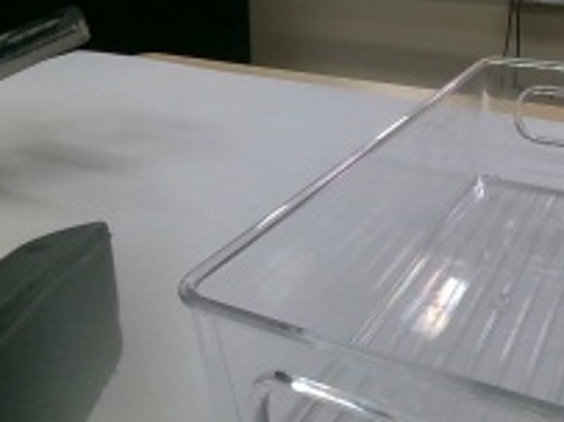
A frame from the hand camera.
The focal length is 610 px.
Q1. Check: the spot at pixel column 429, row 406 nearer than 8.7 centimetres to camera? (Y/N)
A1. N

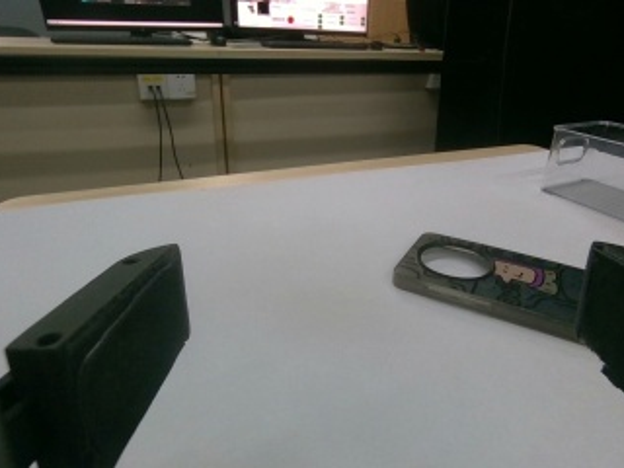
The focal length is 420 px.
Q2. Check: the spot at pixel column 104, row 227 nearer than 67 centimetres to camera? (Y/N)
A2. Y

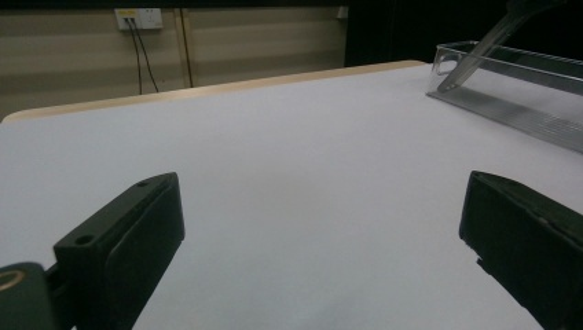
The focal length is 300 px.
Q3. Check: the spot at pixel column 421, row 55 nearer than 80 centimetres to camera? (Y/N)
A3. N

